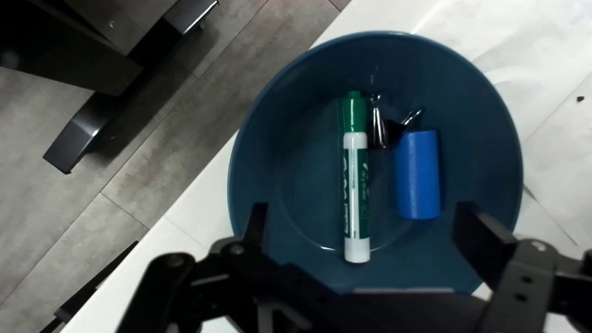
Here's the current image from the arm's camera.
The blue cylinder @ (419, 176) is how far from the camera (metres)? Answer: 0.234 metres
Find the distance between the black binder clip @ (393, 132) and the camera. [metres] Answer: 0.236 metres
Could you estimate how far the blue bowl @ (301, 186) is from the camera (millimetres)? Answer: 253 millimetres
